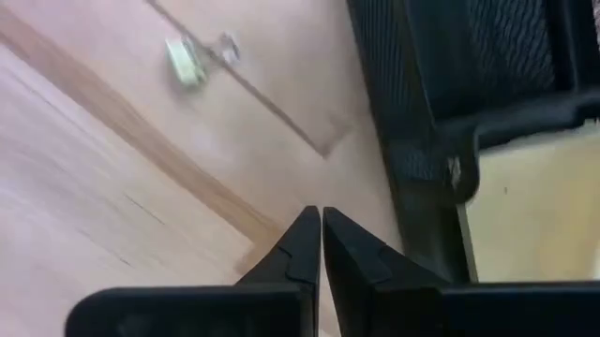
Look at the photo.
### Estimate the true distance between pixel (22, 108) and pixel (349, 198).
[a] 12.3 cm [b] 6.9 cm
[a]

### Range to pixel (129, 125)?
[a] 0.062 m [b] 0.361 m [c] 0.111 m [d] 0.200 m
[c]

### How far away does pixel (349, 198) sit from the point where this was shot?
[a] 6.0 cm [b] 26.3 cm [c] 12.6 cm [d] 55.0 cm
[c]

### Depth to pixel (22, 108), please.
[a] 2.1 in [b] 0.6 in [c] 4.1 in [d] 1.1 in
[c]

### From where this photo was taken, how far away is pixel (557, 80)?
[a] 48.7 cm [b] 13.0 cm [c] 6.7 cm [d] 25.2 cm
[b]

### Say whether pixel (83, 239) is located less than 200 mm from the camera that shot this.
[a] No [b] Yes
[b]

